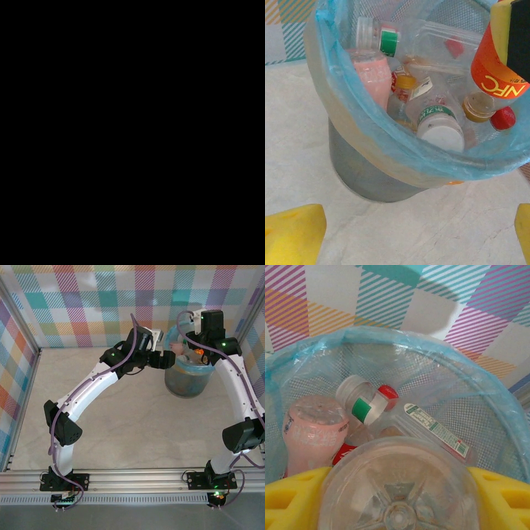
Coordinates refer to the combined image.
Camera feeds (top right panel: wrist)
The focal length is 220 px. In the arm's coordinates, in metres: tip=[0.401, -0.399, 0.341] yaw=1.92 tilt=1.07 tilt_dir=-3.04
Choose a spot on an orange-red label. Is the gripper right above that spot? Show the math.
Orange-red label: at (497, 66)
Where the gripper would land: (338, 254)
Error right in the picture ~ 0.064 m
Error up in the picture ~ 0.113 m
Picture right, in the arm's axes = (cos(yaw), sin(yaw)) = (cos(1.92), sin(1.92)) = (-0.342, 0.940)
Picture up, in the arm's axes = (-sin(yaw), cos(yaw)) = (-0.940, -0.342)
Move = error right * picture right + error up * picture up = 0.064 * (-0.342, 0.940) + 0.113 * (-0.940, -0.342) = (-0.128, 0.022) m
New position = tip + move = (0.401, -0.399) + (-0.128, 0.022) = (0.273, -0.377) m
Distance to move = sqrt((-0.128)**2 + 0.022**2) = 0.130 m
Lined up (within 0.02 m)? 0.130 >= 0.02, so no
